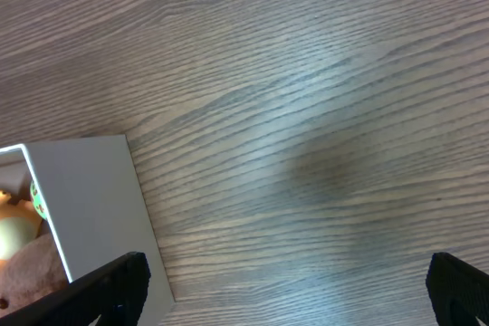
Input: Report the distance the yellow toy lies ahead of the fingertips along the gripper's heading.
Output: 14.6 cm.
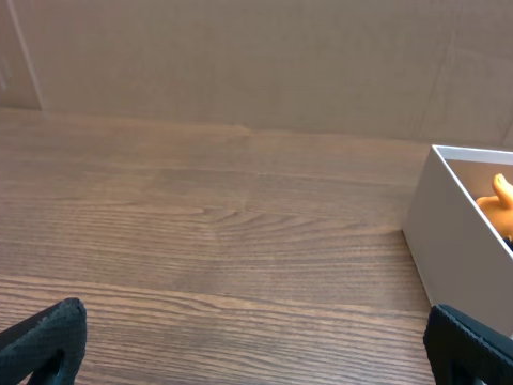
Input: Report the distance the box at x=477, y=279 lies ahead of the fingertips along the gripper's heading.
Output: 11.3 cm.
